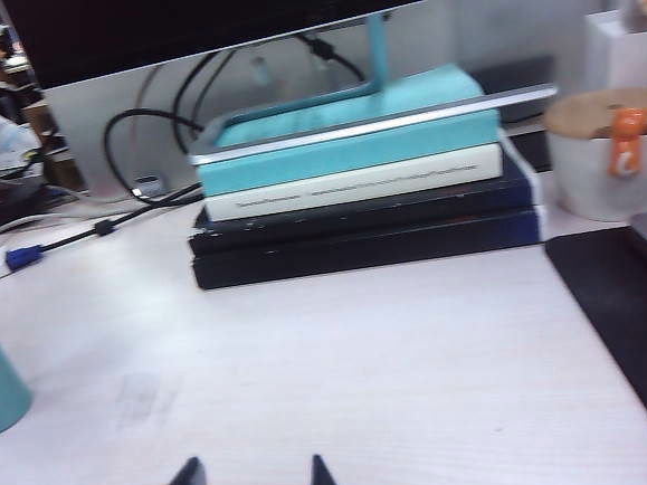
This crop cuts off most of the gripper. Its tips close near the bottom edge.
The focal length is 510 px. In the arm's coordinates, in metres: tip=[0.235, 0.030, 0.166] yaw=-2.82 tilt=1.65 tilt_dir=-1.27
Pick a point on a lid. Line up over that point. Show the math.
Lid: at (582, 116)
Going straight down, the gripper lands: below the image
Offset right in the image ≈ 0.209 m
Offset up in the image ≈ 0.340 m
Image right, in the arm's axes = (cos(yaw), sin(yaw)) = (cos(-2.82), sin(-2.82)) = (-0.949, -0.316)
Image up, in the arm's axes = (-sin(yaw), cos(yaw)) = (0.316, -0.949)
Move = offset right × image right + offset up × image up = 0.209 × (-0.949, -0.316) + 0.340 × (0.316, -0.949) = (-0.091, -0.389) m
Target = tip + move = (0.235, 0.030) + (-0.091, -0.389) = (0.144, -0.359) m
Length of the move = √((-0.091)² + (-0.389)²) = 0.400 m
Lined up before moving (within 0.02 m)? 0.400 ≥ 0.02, so no
